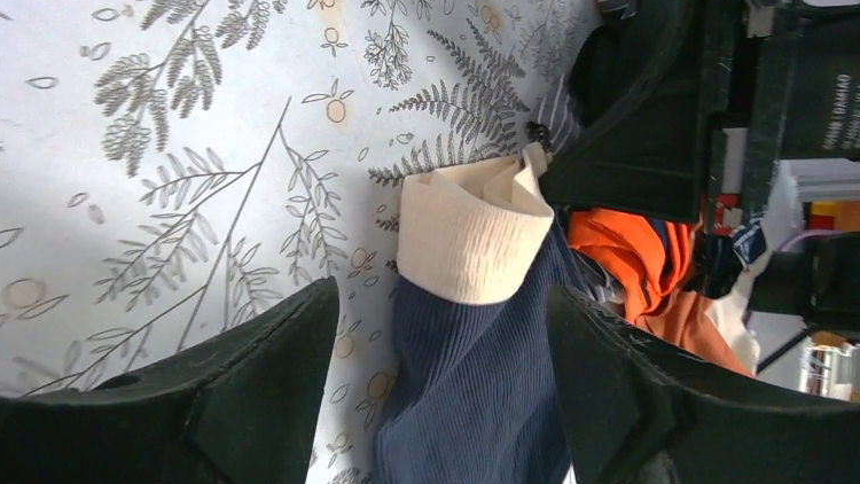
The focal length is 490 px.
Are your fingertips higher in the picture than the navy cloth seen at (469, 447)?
yes
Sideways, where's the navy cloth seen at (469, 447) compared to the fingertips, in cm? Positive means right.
+1.1
